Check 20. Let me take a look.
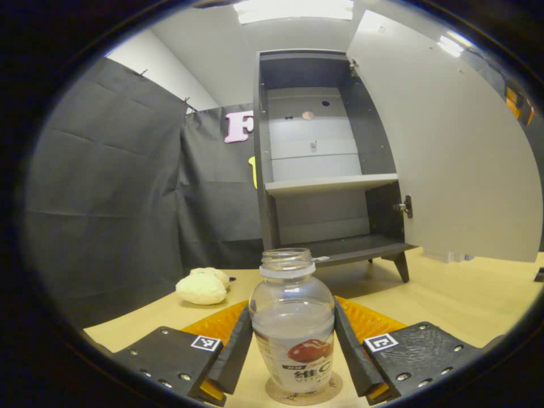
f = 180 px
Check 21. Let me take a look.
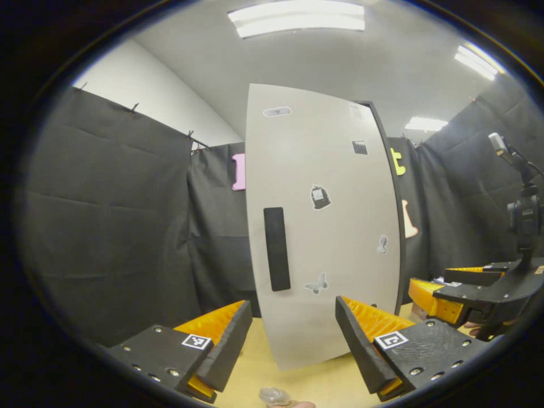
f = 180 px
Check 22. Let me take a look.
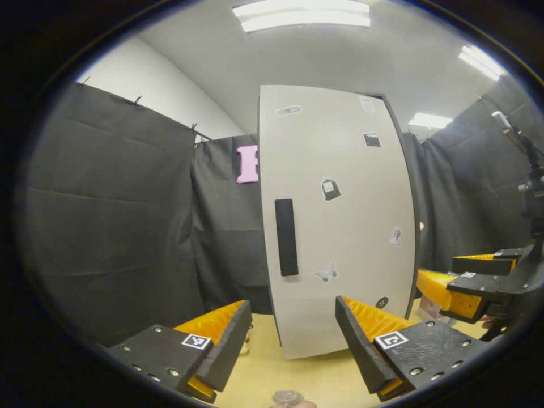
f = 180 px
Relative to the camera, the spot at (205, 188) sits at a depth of 86 centimeters.
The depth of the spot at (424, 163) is 82 centimeters.
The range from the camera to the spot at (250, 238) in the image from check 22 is 78 centimeters.
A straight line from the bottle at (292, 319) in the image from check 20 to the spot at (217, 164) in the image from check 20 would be 47 centimeters long.
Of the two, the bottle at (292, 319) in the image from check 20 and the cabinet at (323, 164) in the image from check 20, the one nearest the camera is the bottle.
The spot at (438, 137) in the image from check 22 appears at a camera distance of 76 centimeters.
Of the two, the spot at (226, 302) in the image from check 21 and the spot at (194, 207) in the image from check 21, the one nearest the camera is the spot at (226, 302) in the image from check 21.
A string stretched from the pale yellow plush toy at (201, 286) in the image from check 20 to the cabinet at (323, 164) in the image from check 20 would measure 26 centimeters.
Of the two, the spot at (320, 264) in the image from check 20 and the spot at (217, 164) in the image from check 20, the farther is the spot at (217, 164) in the image from check 20.
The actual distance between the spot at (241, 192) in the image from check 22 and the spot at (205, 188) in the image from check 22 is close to 20 centimeters.
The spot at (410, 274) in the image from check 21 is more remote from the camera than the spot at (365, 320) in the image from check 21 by 60 centimeters.
